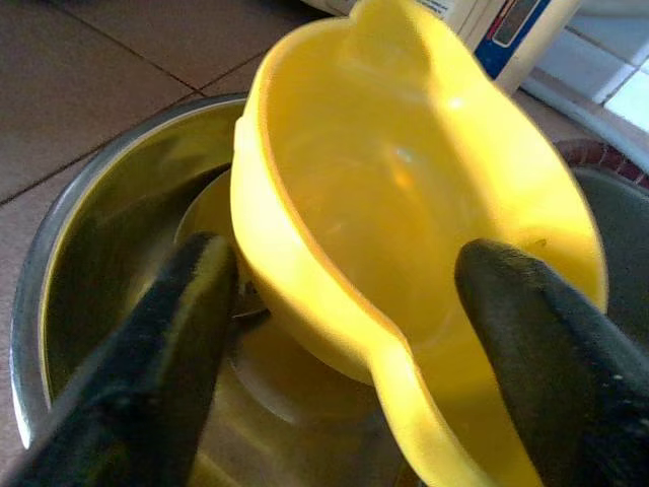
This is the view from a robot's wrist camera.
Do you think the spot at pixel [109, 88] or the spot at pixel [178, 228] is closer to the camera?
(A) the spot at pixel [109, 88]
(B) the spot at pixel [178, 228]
B
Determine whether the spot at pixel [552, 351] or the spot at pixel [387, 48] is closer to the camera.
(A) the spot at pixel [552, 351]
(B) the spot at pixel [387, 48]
A
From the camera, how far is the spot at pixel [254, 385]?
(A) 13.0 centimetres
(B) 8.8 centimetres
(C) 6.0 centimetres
A
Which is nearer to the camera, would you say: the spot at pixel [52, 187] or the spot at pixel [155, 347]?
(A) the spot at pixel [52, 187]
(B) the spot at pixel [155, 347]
B
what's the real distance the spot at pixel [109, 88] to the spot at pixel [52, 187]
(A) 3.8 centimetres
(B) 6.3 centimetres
B
